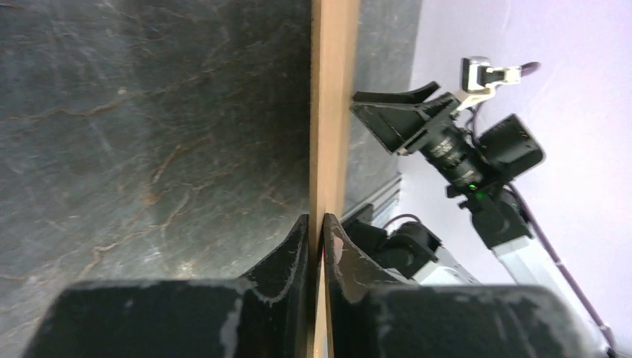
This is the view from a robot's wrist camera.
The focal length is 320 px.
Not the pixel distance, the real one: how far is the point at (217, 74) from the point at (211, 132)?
approximately 4.7 cm
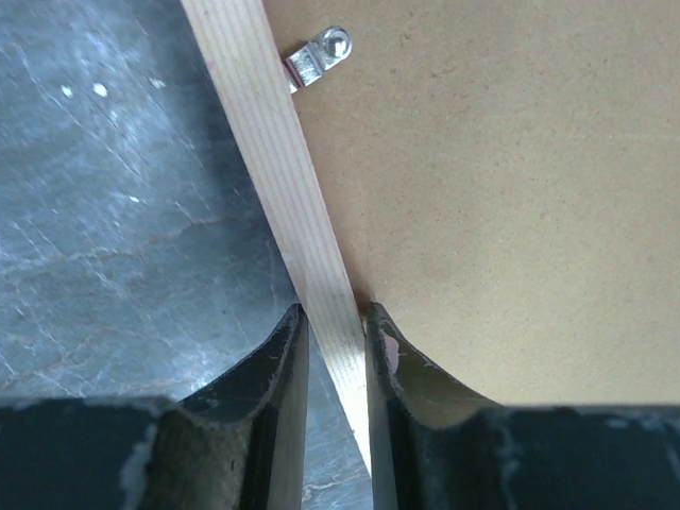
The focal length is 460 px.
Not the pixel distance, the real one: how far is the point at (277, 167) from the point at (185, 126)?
approximately 2.7 cm
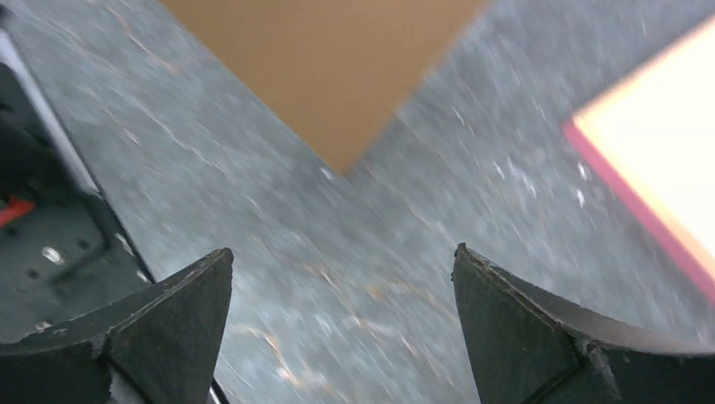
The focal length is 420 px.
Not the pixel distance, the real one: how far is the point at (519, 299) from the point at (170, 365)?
approximately 8.1 cm
